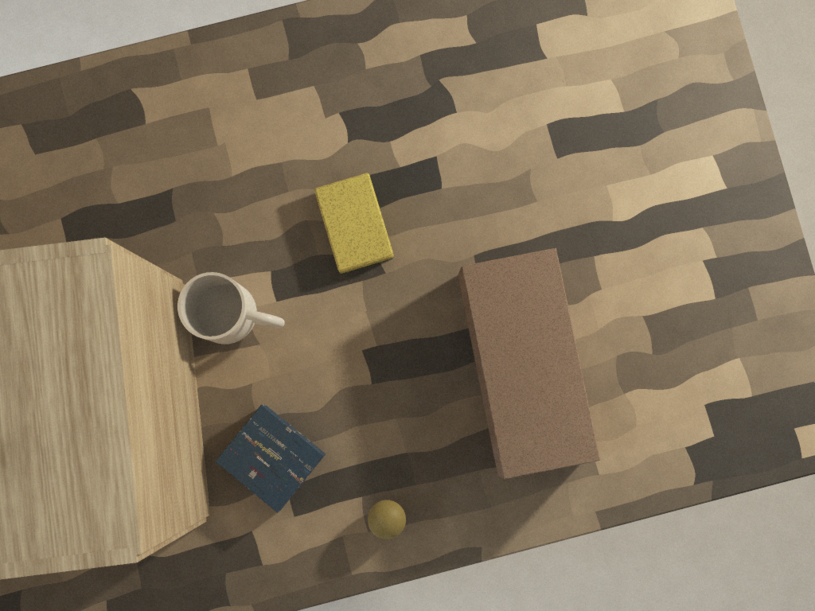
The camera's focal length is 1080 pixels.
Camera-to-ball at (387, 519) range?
1101 mm.

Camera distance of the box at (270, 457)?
1114 mm.

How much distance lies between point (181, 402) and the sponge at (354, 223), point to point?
260 mm.

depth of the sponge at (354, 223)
1144 mm.

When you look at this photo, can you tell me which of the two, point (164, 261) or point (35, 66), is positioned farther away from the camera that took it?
Point (35, 66).

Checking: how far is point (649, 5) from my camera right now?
1192 mm.

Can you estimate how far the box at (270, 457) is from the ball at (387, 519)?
136 mm.

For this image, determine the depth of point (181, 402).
1060 mm.

